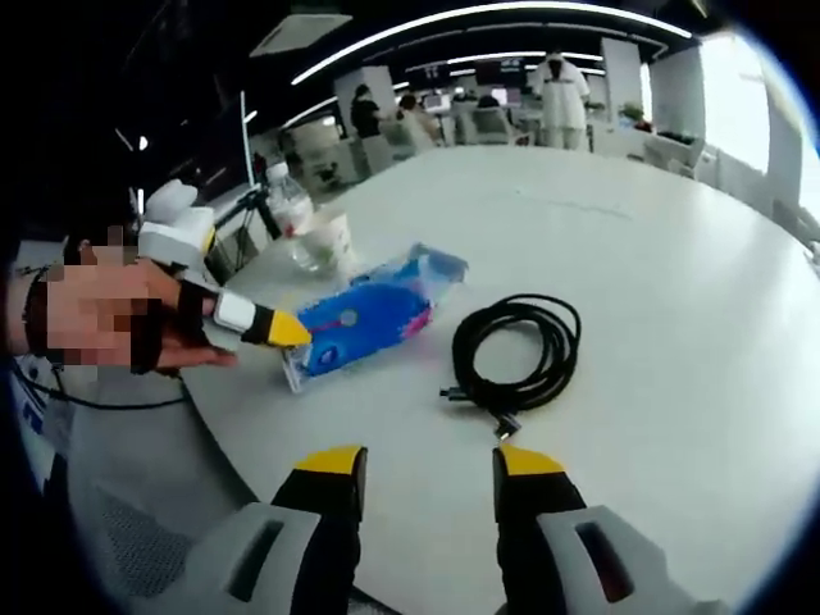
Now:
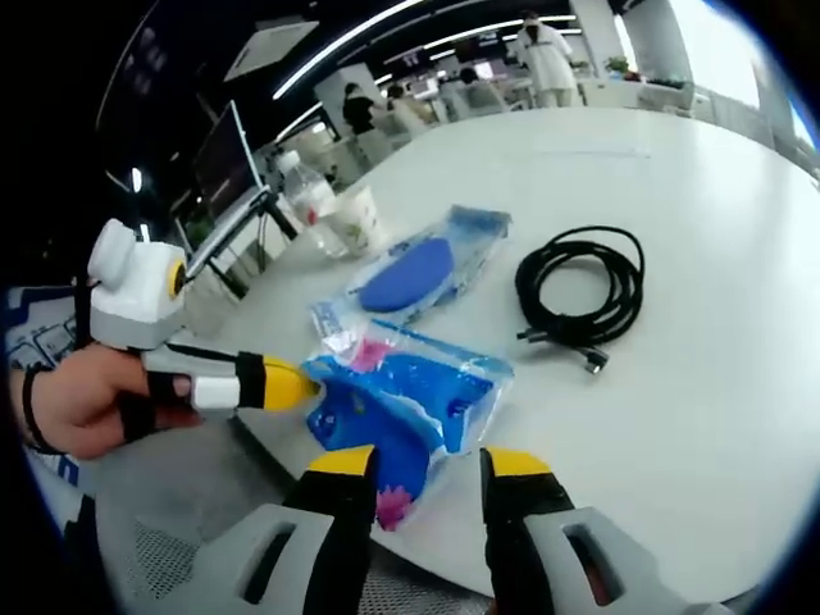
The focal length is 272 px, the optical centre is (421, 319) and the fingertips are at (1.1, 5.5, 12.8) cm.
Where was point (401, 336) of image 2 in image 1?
[340, 372]
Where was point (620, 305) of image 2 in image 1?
[547, 377]
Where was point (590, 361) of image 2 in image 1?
[501, 428]
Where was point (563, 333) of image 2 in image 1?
[482, 398]
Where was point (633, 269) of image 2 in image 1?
[571, 342]
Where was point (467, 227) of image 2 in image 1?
[424, 267]
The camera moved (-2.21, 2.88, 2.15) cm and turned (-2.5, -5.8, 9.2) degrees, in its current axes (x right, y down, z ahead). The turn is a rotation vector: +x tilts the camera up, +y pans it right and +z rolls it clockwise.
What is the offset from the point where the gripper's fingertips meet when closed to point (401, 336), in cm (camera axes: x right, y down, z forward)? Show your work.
Same point in image 1: (340, 372)
Lens distortion: too large to triangulate
Estimated depth ≈ 19.0 cm
Right of the camera = (x - centre x) * depth / focal length = (401 - 421) * 19.0 / 272 = -1.4 cm
Down from the camera = (y - centre y) * depth / focal length = (336 - 319) * 19.0 / 272 = 1.2 cm
From the fingertips = (right, down, depth) - fingertips = (-1.4, 1.2, 19.0) - (1.1, 5.5, 12.8) = (-2.5, -4.3, 6.2) cm
If I closed now, would that point be between the fingertips? no
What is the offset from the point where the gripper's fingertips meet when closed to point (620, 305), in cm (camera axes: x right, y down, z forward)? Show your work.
Same point in image 1: (547, 377)
Lens distortion: too large to triangulate
Estimated depth ≈ 15.2 cm
Right of the camera ≈ 13.8 cm
Down from the camera ≈ -0.9 cm
From the fingertips = (right, down, depth) - fingertips = (13.8, -0.9, 15.2) - (1.1, 5.5, 12.8) = (12.7, -6.4, 2.4) cm
If I closed now, would that point be between the fingertips? no
